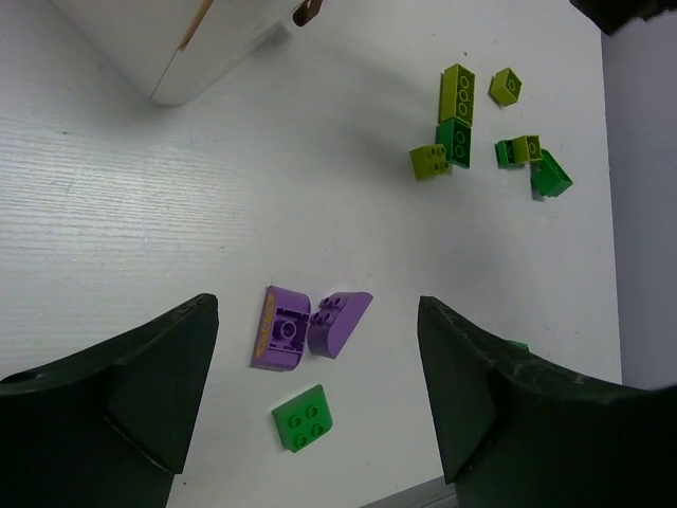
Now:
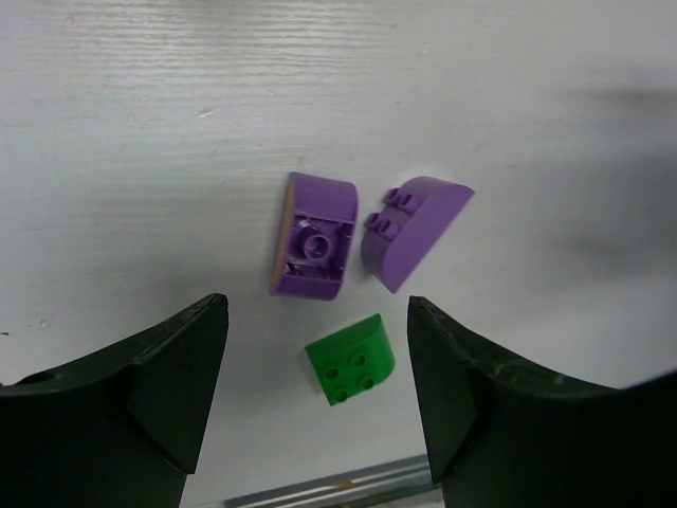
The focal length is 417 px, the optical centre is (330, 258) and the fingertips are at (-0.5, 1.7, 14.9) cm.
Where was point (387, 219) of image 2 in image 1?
[327, 313]
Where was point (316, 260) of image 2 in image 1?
[288, 338]
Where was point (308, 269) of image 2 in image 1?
[282, 345]
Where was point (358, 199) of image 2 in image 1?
[309, 301]
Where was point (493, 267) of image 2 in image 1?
[386, 351]
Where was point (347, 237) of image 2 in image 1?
[305, 323]
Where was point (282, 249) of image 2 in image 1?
[266, 332]
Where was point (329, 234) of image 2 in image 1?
[295, 321]
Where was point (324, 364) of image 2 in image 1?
[289, 417]
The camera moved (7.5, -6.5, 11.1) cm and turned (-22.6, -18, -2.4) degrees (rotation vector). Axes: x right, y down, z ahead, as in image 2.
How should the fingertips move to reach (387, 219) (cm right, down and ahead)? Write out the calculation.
Match in image 1: (327, 313)
Lens distortion: small
Corrected for the turn = (327, 313) rotated by (22.6, 18, 2.4) degrees = (467, 146)
Disparity in x = 467 - 387 = 80 px
Pixels from centre = 467 - 330 = 137 px
Depth = (focal length · move right - pixels from centre · move ahead) / disparity = (417 · 7.5 - 137 · 11.1) / 80 = (3127.5 - 1520.7) / 80 = 1606.8 / 80 = 20.1 cm
Right of the camera = (x - centre x) · depth / focal length = (387 - 330) · 20.1 / 417 = 2.7 cm
Down from the camera = (y - centre y) · depth / focal length = (219 - 258) · 20.1 / 417 = -1.9 cm
From the fingertips = (right, down, depth) - fingertips = (2.7, -1.9, 20.1) - (-0.5, 1.7, 14.9) = (3.2, -3.6, 5.2) cm
Between the fingers? no
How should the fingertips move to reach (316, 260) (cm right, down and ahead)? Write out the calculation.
Match in image 1: (288, 338)
Lens distortion: small
Corrected for the turn = (288, 338) rotated by (22.6, 18, 2.4) degrees = (423, 171)
Disparity in x = 423 - 316 = 107 px
Pixels from centre = 423 - 330 = 93 px
Depth = (focal length · move right - pixels from centre · move ahead) / disparity = (417 · 7.5 - 93 · 11.1) / 107 = (3127.5 - 1032.3) / 107 = 2095.2 / 107 = 19.6 cm
Right of the camera = (x - centre x) · depth / focal length = (316 - 330) · 19.6 / 417 = -0.7 cm
Down from the camera = (y - centre y) · depth / focal length = (260 - 258) · 19.6 / 417 = 0.1 cm
From the fingertips = (right, down, depth) - fingertips = (-0.7, 0.1, 19.6) - (-0.5, 1.7, 14.9) = (-0.2, -1.6, 4.7) cm
Between the fingers? no
